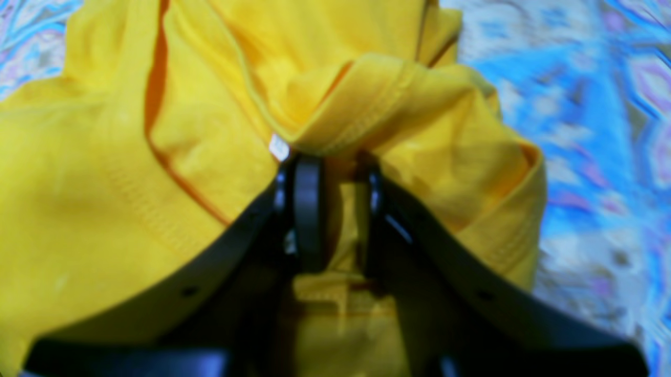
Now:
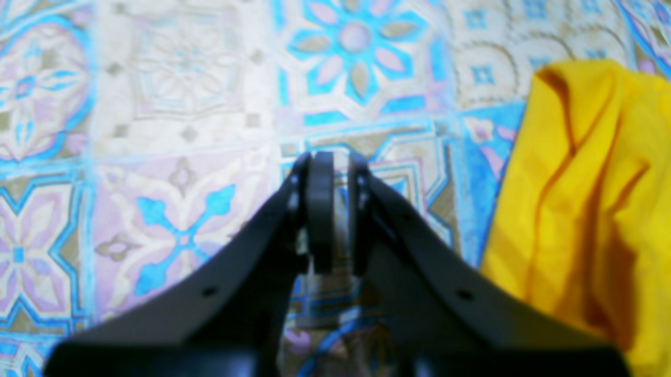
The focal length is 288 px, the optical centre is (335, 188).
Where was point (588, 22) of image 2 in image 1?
out of view
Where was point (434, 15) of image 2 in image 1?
out of view
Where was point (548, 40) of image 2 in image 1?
out of view
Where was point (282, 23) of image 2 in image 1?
out of view
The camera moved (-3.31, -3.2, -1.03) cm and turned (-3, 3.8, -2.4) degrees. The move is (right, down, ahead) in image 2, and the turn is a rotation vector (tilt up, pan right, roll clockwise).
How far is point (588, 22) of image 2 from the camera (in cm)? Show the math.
In image 1: out of view, so can't triangulate
Depth by eye ≈ 15.0 cm
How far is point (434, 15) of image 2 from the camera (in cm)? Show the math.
In image 1: out of view, so can't triangulate
Depth by eye ≈ 15.4 cm
